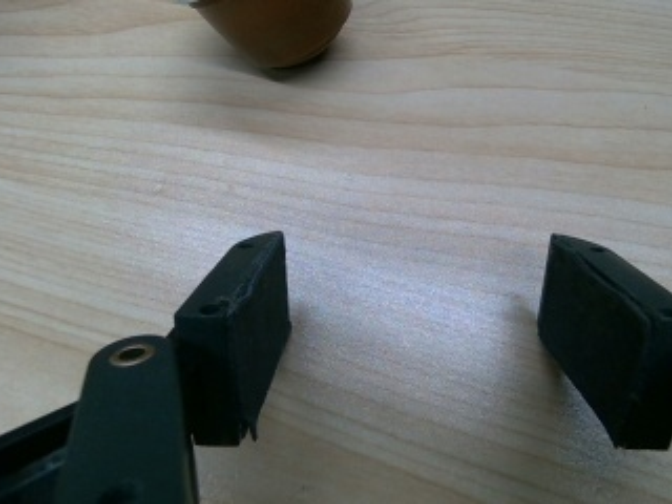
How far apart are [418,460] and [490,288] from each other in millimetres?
43

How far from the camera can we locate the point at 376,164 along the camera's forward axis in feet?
0.427

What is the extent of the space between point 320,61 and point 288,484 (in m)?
0.126

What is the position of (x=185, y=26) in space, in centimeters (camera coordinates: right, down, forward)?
(-5.3, -8.0, 16.7)

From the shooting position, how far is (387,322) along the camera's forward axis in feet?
0.351

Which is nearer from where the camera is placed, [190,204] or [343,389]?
[343,389]

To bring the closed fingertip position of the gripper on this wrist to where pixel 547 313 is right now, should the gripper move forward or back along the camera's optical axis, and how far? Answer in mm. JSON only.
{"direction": "back", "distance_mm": 22}

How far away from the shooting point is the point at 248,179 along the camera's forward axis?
13.1 cm

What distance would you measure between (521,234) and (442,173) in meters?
0.028

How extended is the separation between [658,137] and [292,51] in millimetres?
113

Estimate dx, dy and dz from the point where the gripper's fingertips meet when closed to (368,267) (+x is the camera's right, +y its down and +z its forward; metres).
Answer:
(-0.011, -0.003, 0.003)

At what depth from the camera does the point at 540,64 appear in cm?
14.6

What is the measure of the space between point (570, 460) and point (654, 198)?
7.6 centimetres

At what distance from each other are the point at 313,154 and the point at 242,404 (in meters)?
0.083

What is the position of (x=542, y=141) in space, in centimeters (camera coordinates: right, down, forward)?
(6.1, -3.3, 13.0)

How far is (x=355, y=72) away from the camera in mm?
149

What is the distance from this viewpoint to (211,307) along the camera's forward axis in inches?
2.64

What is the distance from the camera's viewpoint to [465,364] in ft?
0.330

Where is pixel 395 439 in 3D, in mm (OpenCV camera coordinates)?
(13, 39, 94)

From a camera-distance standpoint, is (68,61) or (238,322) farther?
(68,61)

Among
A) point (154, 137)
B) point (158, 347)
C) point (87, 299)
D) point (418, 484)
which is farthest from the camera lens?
point (154, 137)

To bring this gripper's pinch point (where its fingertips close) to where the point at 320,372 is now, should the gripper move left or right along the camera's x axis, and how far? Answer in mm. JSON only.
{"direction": "left", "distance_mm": 22}

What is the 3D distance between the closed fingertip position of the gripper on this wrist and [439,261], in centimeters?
0.9

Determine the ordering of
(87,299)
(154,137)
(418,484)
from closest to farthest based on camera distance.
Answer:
(418,484) → (87,299) → (154,137)

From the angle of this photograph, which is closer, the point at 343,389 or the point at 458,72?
the point at 343,389

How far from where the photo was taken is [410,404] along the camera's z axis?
98 millimetres

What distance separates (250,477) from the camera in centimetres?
9.3
